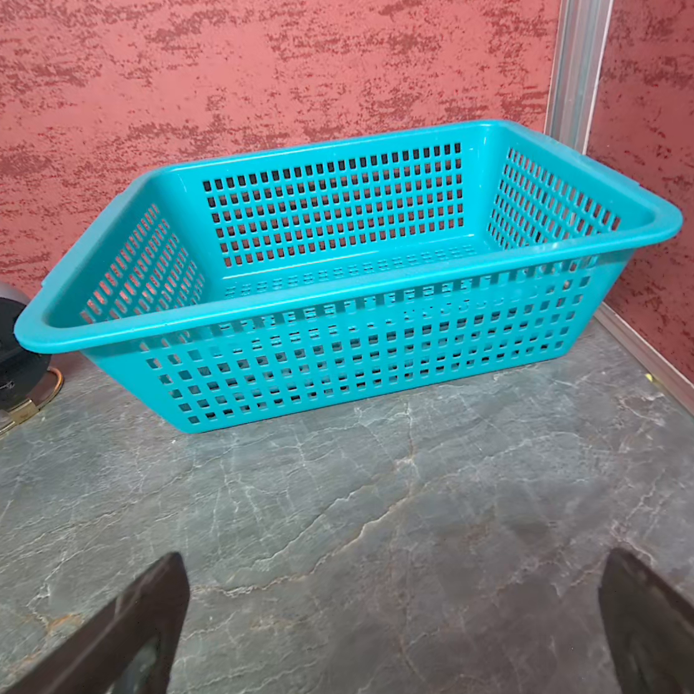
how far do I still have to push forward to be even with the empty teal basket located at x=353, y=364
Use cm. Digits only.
16.0
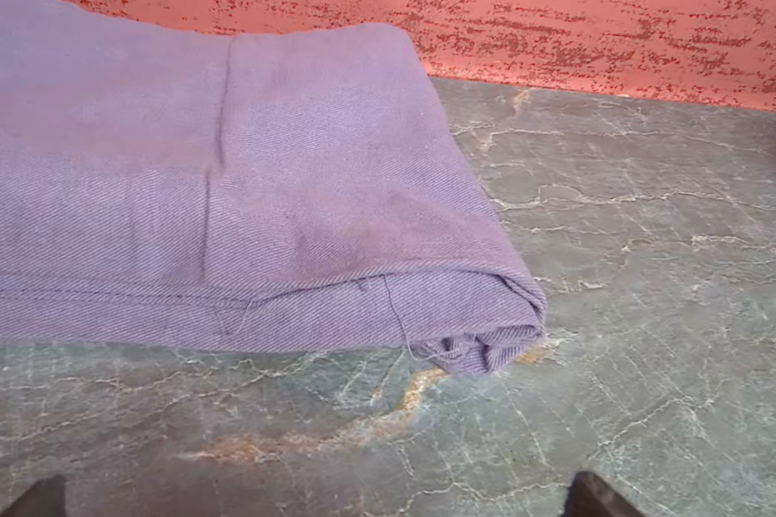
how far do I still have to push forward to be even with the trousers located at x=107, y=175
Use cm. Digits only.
15.1
